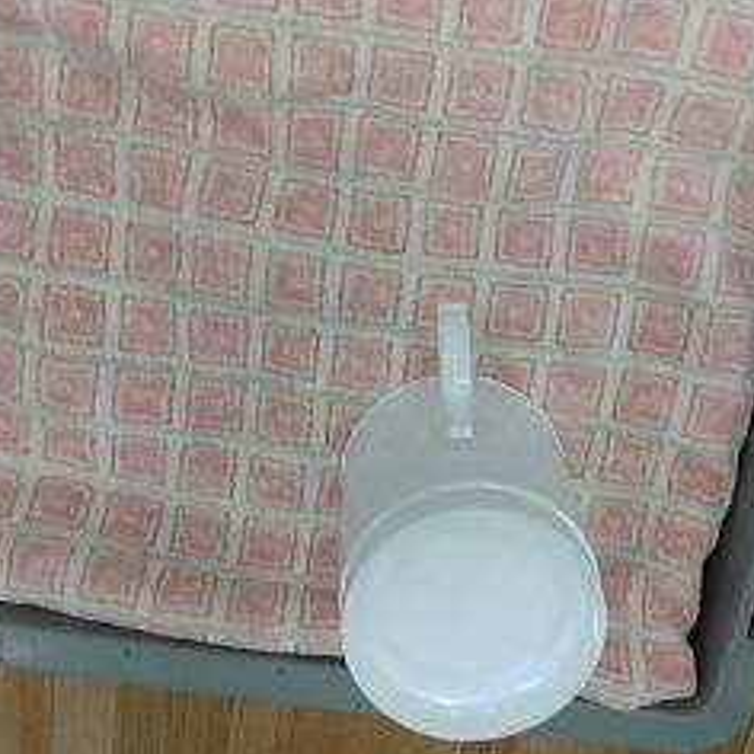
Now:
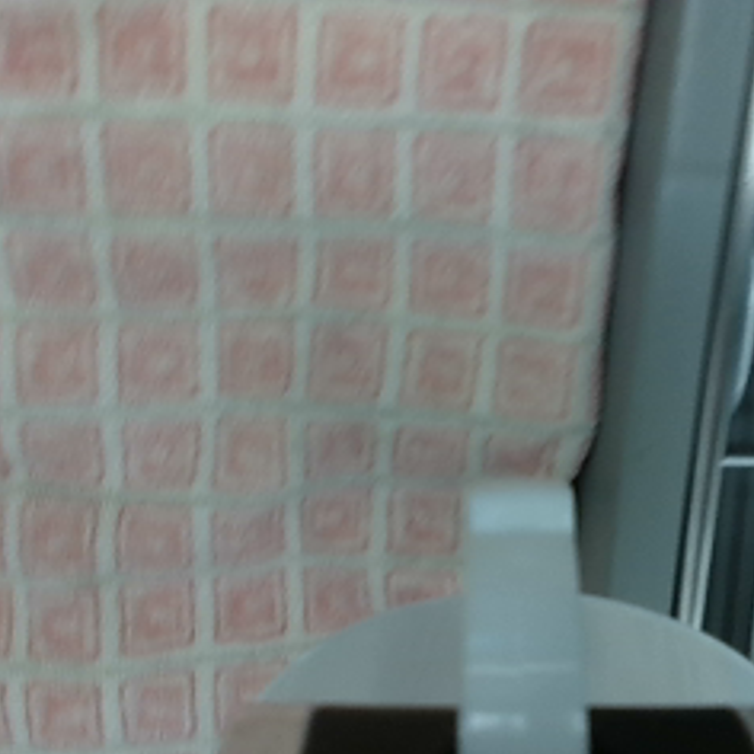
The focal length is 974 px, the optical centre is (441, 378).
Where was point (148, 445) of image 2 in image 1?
[476, 78]
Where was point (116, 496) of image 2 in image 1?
[441, 119]
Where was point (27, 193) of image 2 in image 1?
out of view
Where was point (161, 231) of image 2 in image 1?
out of view
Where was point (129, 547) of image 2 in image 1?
[443, 166]
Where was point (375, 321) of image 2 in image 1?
out of view
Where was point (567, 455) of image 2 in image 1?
out of view
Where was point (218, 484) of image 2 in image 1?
[526, 121]
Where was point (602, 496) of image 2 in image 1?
out of view
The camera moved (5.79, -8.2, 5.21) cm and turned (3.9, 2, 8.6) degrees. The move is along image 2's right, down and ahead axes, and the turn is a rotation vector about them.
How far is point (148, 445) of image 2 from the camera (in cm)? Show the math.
Match in image 1: (476, 78)
Lens distortion: small
Without the rotation = (476, 78) rotated by (-3.9, -2, -8.6) degrees = (402, 150)
Parallax in y = 150 − 445 = -295 px
Pixels from centre = 150 − 378 = -228 px
Depth = (focal length × move down − pixels from centre × move ahead) ÷ parallax = (974 × (-8.2) − (-228) × 5.21) ÷ (-295) = (-7986.8 − (-1187.88)) ÷ (-295) = -6798.92 ÷ (-295) = 23.0 cm
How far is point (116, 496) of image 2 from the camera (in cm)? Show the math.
Match in image 1: (441, 119)
Lens distortion: small
Without the rotation = (441, 119) rotated by (-3.9, -2, -8.6) degrees = (374, 194)
Parallax in y = 194 − 496 = -302 px
Pixels from centre = 194 − 378 = -184 px
Depth = (focal length × move down − pixels from centre × move ahead) ÷ parallax = (974 × (-8.2) − (-184) × 5.21) ÷ (-302) = (-7986.8 − (-958.64)) ÷ (-302) = -7028.16 ÷ (-302) = 23.3 cm
